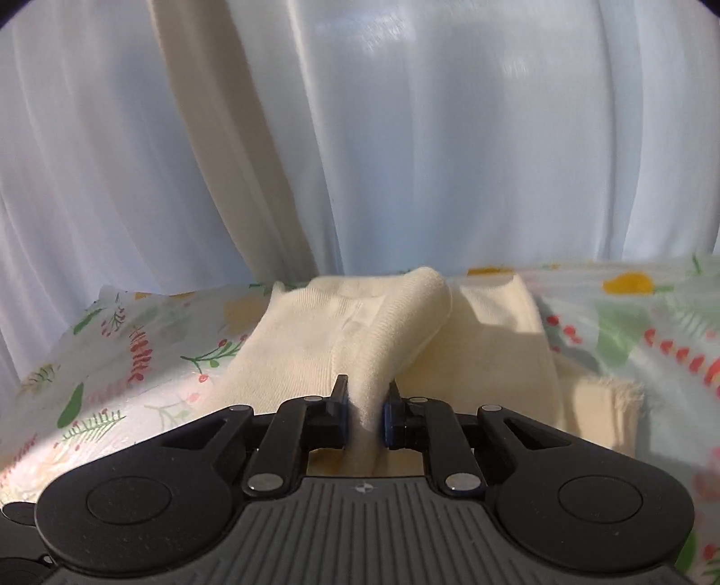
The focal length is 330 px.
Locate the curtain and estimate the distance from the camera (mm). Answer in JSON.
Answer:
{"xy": [450, 134], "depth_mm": 291}

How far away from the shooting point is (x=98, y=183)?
0.390m

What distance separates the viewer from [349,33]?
23.6cm

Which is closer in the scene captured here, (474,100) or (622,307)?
(622,307)

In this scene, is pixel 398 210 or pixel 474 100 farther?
pixel 398 210

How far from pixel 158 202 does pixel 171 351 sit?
0.716ft

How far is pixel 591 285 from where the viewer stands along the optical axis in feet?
0.888

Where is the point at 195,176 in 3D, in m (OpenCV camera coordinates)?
(-0.217, -0.165, 0.367)

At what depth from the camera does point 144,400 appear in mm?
292

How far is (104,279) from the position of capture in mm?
567

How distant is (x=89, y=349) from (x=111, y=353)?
95mm

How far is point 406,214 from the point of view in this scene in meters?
0.361

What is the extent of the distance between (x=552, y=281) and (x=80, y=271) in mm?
879

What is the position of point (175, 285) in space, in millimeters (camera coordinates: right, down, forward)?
(-318, -33, 500)

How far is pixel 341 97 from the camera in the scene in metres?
0.281

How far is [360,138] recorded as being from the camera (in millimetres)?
309

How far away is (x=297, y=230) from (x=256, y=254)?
7.0 centimetres

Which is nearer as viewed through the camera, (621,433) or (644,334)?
(621,433)
